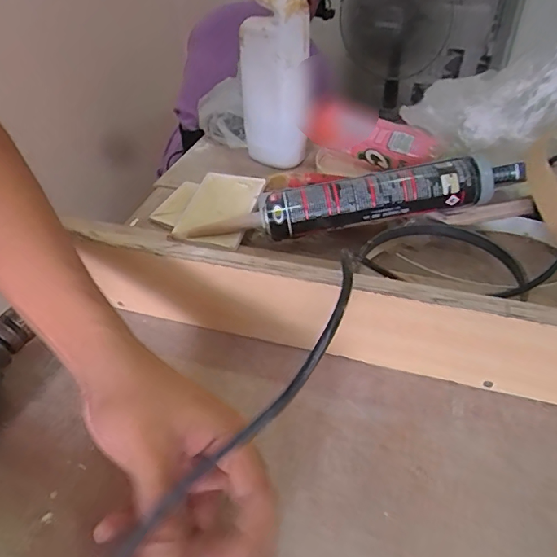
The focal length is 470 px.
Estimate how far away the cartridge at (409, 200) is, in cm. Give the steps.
Endpoints: (262, 217), (524, 170)
Real size ≈ 27.8 cm
Size in the image = √((524 − 262)² + (217 − 170)²) = 266 px
Distance = focal length × real size ÷ size in the image = 470 × 27.8 ÷ 266 = 49.1 cm
